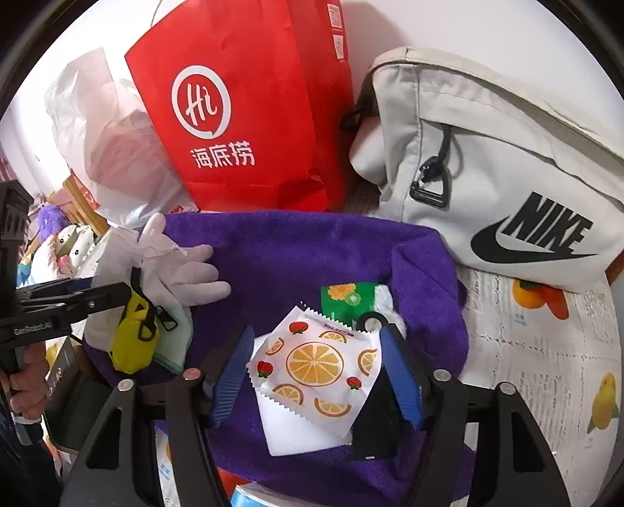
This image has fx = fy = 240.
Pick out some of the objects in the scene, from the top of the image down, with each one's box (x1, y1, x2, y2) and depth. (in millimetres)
1. purple towel: [165, 212, 468, 507], 228 mm
2. white glove: [85, 214, 231, 371], 185 mm
3. green packet: [321, 282, 379, 326], 180 mm
4. yellow pouch: [110, 286, 160, 374], 149 mm

